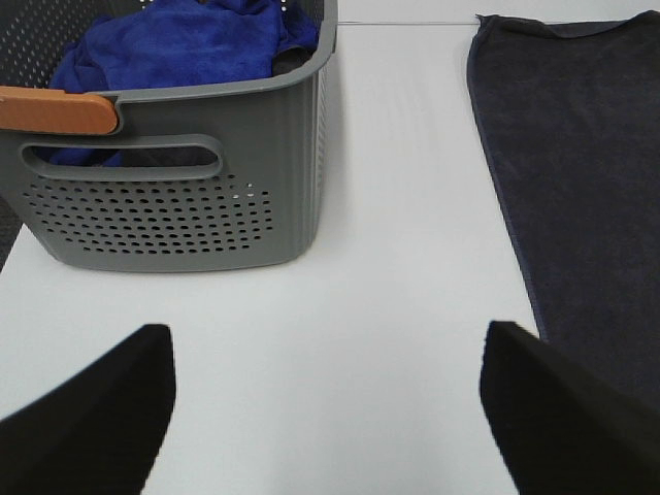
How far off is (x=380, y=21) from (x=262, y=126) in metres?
0.467

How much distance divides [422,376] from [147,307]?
22.3 cm

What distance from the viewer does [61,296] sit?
42.0 cm

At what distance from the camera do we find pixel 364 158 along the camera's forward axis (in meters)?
0.529

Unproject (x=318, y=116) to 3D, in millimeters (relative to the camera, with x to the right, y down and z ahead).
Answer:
(-7, -75, 349)

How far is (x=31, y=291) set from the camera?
0.422 meters

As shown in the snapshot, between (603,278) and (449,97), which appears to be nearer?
(603,278)

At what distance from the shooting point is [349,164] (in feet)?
1.712

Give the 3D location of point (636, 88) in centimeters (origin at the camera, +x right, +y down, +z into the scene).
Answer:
(36.4, -16.2, 60.6)

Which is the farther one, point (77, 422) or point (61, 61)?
point (61, 61)

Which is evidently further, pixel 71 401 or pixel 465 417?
pixel 465 417

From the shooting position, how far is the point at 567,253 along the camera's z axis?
1.478ft

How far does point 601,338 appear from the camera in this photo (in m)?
0.397

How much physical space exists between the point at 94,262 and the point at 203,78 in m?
0.180

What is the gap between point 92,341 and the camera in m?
0.395

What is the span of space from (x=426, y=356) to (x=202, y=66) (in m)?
0.310

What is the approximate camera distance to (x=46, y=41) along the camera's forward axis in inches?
18.73
